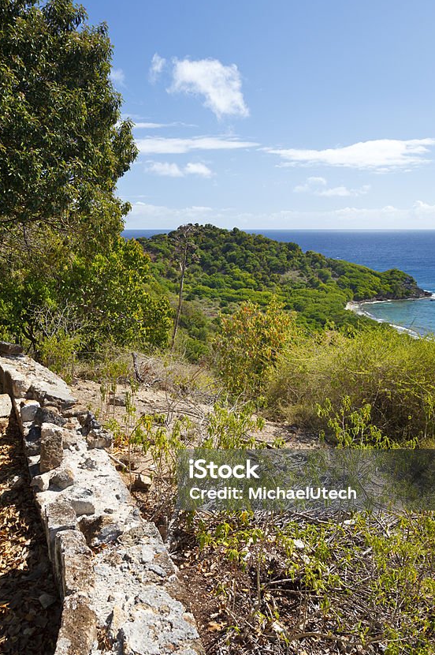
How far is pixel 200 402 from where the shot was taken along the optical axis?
5.58 meters

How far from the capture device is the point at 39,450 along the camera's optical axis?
11.1 feet

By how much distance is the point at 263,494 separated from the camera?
127 inches

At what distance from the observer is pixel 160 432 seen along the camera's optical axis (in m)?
3.10

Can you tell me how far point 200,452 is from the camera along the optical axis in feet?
11.0

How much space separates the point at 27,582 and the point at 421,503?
10.7 feet

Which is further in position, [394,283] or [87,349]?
[394,283]

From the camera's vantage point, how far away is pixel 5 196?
597 cm

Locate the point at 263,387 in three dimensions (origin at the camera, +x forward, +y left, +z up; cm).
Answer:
(740, -78, -102)

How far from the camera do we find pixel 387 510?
3.50 metres

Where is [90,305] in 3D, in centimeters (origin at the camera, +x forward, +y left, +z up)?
(998, 282, 47)

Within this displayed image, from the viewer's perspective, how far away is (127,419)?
414 cm

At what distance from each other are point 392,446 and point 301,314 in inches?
579

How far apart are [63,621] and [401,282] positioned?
147 ft

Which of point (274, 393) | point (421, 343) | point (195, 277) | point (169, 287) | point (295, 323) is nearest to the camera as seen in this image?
point (421, 343)

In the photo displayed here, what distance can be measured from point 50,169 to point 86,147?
3.28 ft

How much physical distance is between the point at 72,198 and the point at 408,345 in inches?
203

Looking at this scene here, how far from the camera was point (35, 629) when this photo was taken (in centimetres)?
207

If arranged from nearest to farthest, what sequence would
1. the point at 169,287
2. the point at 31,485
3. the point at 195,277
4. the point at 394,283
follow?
the point at 31,485 → the point at 169,287 → the point at 195,277 → the point at 394,283

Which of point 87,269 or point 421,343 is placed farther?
point 87,269

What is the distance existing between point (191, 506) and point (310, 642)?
1.06 metres

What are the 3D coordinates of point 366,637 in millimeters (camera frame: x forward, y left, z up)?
(2385, -839, -1739)

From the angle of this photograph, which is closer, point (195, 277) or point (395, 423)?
point (395, 423)
